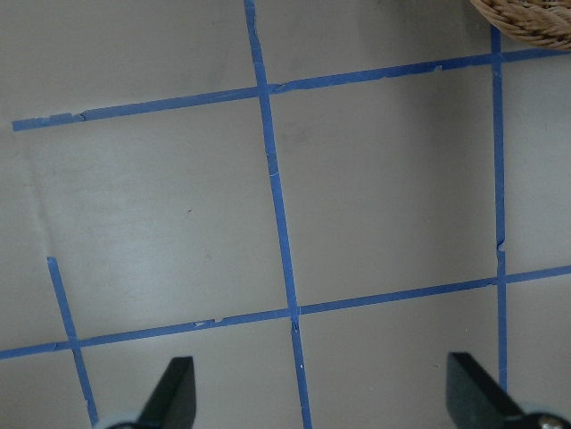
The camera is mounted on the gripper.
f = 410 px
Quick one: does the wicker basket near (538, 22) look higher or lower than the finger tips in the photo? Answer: higher
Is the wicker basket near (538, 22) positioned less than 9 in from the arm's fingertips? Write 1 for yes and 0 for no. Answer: 0
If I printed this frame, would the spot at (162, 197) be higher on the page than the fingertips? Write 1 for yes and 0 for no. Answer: 1
